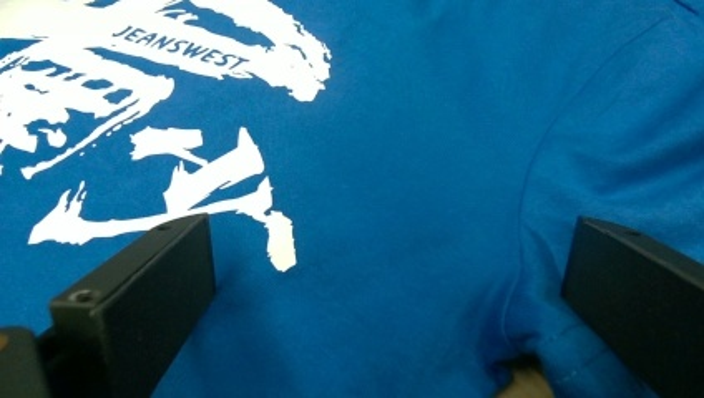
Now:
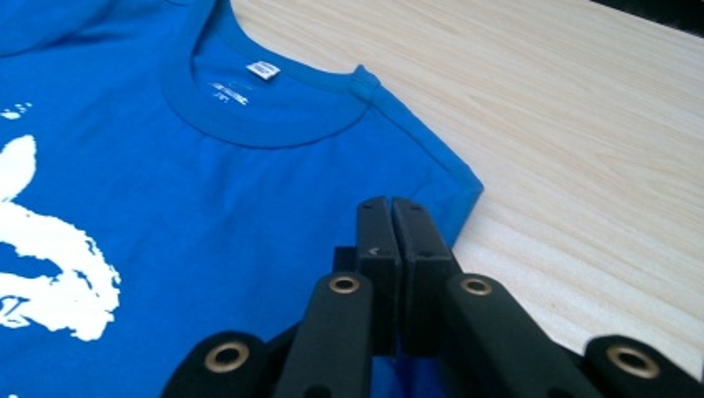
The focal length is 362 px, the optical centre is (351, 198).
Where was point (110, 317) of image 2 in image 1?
[321, 86]
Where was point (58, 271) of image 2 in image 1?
[271, 43]
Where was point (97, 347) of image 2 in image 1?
[310, 109]
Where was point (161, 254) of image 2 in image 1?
[369, 44]
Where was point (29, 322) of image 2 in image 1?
[251, 76]
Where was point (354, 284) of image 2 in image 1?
on the gripper
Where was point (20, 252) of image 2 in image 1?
[237, 23]
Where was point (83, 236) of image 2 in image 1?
[291, 19]
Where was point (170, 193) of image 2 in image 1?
out of view
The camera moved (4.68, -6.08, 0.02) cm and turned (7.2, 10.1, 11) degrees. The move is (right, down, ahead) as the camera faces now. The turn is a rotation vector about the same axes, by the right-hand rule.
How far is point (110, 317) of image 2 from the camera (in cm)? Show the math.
Match in image 1: (321, 86)
Lens distortion: small
Without the rotation = (321, 86) rotated by (-7.2, -10.1, -11) degrees = (240, 145)
Parallax in y = 145 - 317 = -172 px
Pixels from centre = 145 - 198 = -53 px
Depth = (focal length * move down - pixels from centre * move ahead) / parallax = (362 * (-6.08) - (-53) * 0.02) / (-172) = (-2200.96 - (-1.06)) / (-172) = -2199.9 / (-172) = 12.8 cm
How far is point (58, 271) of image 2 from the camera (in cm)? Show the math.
Match in image 1: (271, 43)
Lens distortion: small
Without the rotation = (271, 43) rotated by (-7.2, -10.1, -11) degrees = (181, 111)
Parallax in y = 111 - 271 = -160 px
Pixels from centre = 111 - 198 = -87 px
Depth = (focal length * move down - pixels from centre * move ahead) / parallax = (362 * (-6.08) - (-87) * 0.02) / (-160) = (-2200.96 - (-1.74)) / (-160) = -2199.22 / (-160) = 13.7 cm
